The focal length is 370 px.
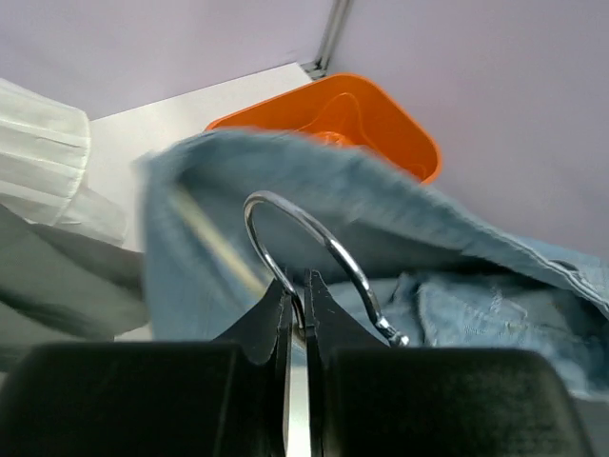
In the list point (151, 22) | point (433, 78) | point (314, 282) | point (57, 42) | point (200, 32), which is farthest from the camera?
point (433, 78)

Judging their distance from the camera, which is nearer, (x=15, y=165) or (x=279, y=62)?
(x=15, y=165)

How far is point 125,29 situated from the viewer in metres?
0.62

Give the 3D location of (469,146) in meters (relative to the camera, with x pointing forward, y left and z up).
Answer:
(0.773, -0.343, 0.180)

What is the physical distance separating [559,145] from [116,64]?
0.79 m

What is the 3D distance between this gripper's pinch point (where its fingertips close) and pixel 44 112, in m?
0.30

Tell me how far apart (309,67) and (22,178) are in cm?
83.4

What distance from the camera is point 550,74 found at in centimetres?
60.1

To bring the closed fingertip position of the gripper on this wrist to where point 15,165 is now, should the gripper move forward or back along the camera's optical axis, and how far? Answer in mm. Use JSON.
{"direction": "forward", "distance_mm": 147}

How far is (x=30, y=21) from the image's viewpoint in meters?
0.53

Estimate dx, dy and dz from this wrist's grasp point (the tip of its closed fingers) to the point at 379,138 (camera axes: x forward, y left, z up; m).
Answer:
(0.624, -0.155, 0.214)

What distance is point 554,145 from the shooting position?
2.107 feet

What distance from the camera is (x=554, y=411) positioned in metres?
0.03

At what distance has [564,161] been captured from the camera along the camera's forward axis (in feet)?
2.10

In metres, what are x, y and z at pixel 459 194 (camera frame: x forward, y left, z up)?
(0.849, -0.352, 0.085)

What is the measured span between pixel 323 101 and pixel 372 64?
0.23 metres

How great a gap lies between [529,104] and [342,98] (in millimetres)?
342

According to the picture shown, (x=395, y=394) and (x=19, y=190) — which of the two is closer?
(x=395, y=394)

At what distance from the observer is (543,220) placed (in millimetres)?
717

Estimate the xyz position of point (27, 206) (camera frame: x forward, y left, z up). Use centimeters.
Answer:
(31.5, 23.9, 2.2)

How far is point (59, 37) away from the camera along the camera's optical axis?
1.861 feet

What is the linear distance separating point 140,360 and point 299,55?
102.2cm

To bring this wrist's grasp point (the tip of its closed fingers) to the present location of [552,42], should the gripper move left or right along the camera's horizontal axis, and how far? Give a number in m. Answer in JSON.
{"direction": "right", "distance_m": 0.392}

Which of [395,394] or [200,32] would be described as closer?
[395,394]

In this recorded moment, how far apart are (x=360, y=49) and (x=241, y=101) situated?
0.32 metres

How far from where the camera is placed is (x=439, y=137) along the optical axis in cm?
82.4

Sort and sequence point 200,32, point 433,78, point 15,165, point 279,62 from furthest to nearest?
point 279,62, point 433,78, point 200,32, point 15,165
